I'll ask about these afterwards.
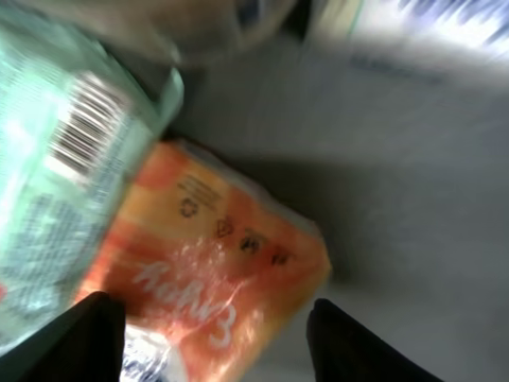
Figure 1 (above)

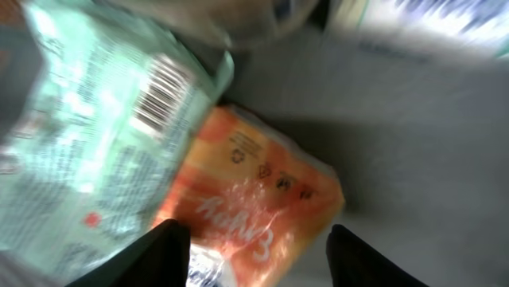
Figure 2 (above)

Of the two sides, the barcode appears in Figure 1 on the left.
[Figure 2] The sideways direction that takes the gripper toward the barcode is left.
